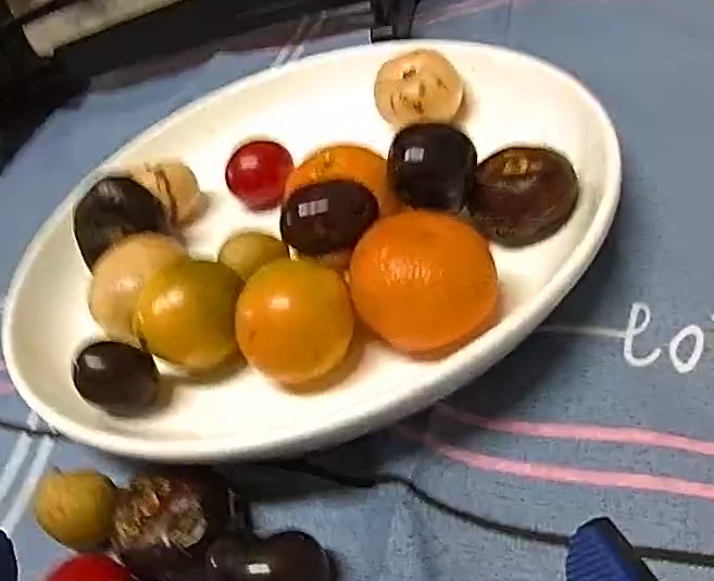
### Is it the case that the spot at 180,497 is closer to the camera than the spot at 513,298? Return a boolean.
True

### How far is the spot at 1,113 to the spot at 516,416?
About 51.1 cm, straight-line.

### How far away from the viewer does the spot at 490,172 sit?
It's about 23.2 cm away.

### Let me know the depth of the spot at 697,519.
That's 14.6 cm.

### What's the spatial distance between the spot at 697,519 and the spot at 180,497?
Somewhere around 14.0 cm.

